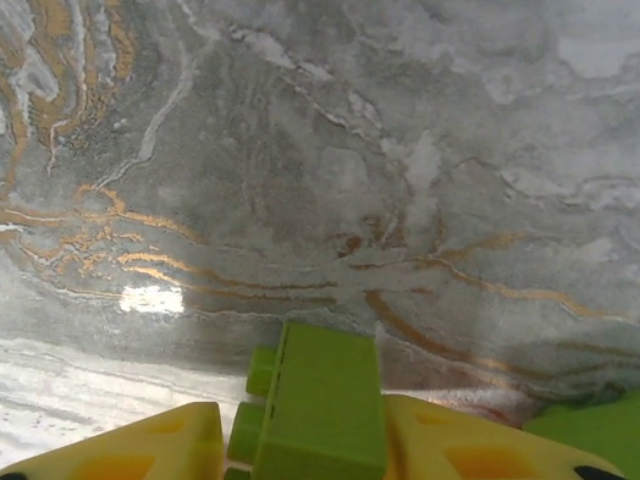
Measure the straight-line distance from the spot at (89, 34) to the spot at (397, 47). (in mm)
Around 50 mm.
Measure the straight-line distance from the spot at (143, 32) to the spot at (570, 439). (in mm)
Around 106 mm.
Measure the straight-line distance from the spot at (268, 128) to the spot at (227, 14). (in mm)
Around 19 mm.
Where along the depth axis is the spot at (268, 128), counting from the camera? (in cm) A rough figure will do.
Maybe 8 cm.
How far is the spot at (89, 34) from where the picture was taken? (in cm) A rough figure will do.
About 8 cm.
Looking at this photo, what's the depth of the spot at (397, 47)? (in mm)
The spot at (397, 47) sits about 76 mm away.
